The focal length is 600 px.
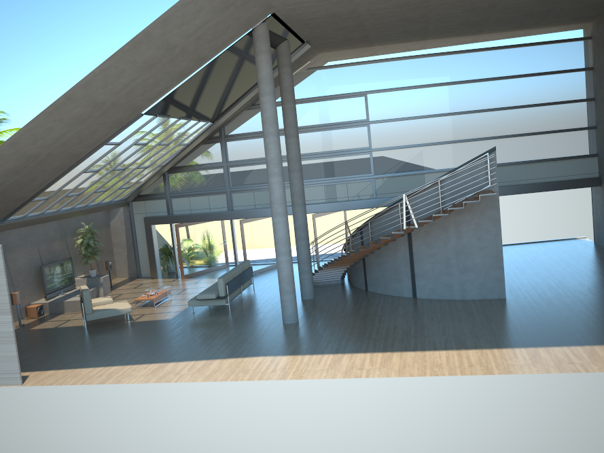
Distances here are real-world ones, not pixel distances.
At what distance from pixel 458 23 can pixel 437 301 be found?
7.86 metres

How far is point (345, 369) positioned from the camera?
35.4 feet

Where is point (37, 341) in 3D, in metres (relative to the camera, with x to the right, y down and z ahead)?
(-6.52, 2.83, 14.86)

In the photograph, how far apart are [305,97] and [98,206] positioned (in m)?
7.68

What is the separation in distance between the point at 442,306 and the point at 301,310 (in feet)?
11.5

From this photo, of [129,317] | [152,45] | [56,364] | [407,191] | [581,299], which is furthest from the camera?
[407,191]

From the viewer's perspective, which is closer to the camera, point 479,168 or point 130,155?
point 479,168

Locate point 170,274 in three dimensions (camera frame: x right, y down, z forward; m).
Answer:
(-4.91, 1.80, 22.54)

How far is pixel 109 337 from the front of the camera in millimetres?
14518

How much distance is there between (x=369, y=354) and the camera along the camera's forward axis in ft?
37.7

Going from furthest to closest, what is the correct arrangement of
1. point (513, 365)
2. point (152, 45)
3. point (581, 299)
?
point (581, 299), point (152, 45), point (513, 365)

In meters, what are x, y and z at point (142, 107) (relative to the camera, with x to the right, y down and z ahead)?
(-3.69, -2.75, 13.87)

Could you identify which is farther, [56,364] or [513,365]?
[56,364]

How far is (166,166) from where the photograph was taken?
66.7ft

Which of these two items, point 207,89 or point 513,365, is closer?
point 513,365

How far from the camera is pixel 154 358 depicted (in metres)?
12.5

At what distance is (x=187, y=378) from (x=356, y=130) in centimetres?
1107

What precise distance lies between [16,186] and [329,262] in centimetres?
781

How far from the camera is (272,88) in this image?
1364cm

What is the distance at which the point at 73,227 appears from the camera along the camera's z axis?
20376 millimetres

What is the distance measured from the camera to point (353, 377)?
10396 millimetres

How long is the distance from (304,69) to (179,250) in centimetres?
761

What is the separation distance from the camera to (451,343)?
38.2 feet
